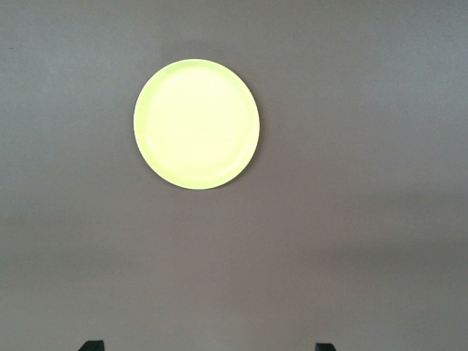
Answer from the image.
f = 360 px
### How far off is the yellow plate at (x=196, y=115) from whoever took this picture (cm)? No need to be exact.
53

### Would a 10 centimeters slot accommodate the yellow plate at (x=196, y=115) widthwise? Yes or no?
No

